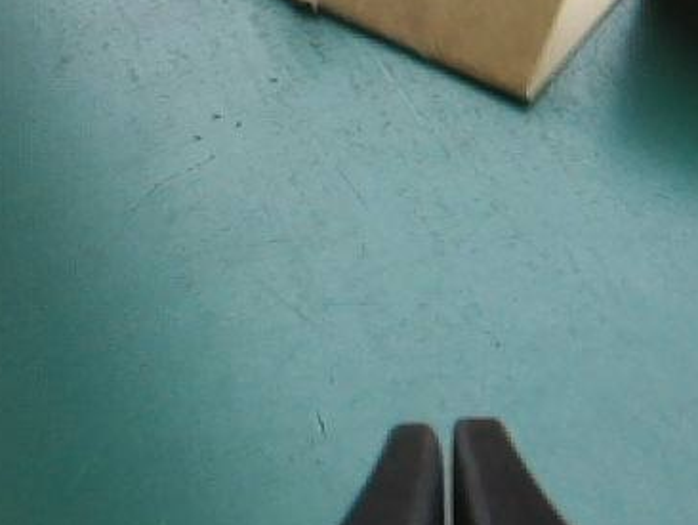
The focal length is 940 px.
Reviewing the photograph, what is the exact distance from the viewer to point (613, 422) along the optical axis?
292 millimetres

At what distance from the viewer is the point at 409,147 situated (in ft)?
1.22

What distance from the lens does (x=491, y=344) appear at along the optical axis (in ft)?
1.03

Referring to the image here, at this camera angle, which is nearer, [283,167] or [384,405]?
[384,405]

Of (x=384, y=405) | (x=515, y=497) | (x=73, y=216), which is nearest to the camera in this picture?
(x=515, y=497)

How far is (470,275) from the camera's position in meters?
0.33

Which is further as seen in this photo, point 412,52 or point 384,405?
point 412,52

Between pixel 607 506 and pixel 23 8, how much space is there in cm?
33.9

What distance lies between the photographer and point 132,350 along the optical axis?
0.33 meters

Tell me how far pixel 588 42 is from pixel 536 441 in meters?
0.19

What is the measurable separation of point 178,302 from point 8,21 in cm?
18.6

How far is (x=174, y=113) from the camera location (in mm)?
396

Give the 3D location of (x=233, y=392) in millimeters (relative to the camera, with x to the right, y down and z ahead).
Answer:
(-37, 42, 313)

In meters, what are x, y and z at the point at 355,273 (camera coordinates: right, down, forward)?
(0.002, 0.004, 0.337)

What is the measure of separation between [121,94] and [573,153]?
19.0 cm

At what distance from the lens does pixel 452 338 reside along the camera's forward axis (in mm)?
316

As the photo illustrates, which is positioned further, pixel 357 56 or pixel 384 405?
pixel 357 56

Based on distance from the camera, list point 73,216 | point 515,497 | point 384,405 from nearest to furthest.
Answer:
point 515,497 < point 384,405 < point 73,216

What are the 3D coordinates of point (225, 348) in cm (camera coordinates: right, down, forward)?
(-4.1, 2.9, 32.4)

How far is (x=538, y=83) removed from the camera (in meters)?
0.39

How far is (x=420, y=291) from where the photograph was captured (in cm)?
32.9

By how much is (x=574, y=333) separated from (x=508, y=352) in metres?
0.02

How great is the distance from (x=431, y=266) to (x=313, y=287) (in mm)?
43
